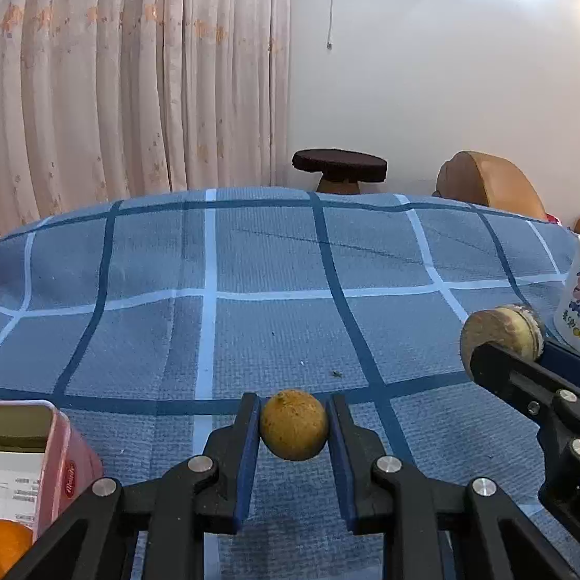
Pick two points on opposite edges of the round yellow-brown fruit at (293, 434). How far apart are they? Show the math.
True span: about 2.6 cm
Edges: (293, 389), (293, 461)
Span in pixels = 461 - 389 = 72 px
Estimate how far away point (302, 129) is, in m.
2.153
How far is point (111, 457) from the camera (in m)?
0.143
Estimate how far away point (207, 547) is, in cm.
11.2
